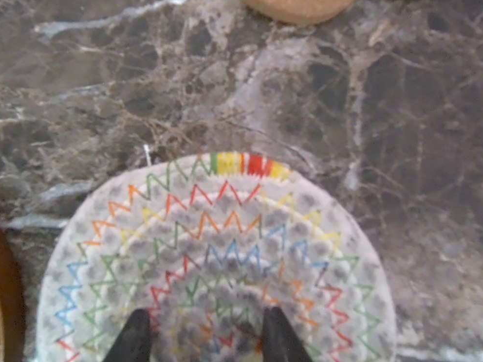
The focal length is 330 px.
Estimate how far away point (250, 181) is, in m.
0.097
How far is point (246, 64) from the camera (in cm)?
10.3
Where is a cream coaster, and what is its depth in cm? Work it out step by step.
Position in the image: (215, 233)
Edge pixels: (42, 292), (390, 292)
Size in pixels = 390 − 42 = 348 px
Real size ≈ 10.3 cm
Depth = focal length × real size / size in pixels = 330 × 10.3 / 348 = 9.8 cm
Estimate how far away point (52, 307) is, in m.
0.098
